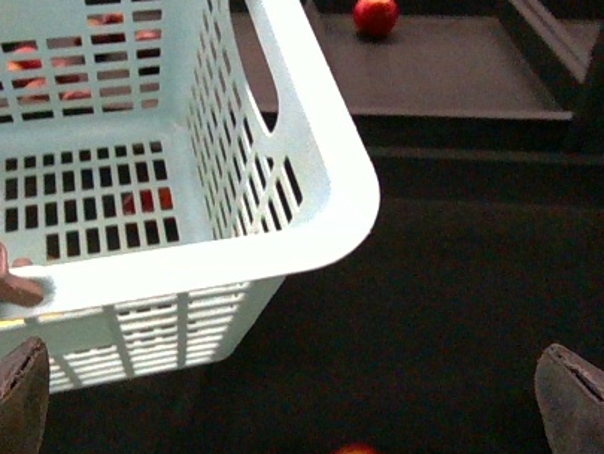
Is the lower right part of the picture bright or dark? Very dark
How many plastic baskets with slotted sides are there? Just one
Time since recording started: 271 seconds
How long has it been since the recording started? It has been 271 seconds since the recording started.
How far away does the point at (x=20, y=220) sit from the point where this was shot? No need to be exact. 39 cm from the camera.
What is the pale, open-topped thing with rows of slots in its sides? It is a plastic basket.
The point at (x=36, y=103) is how far from the camera? No need to be exact. Depth: 41 cm.
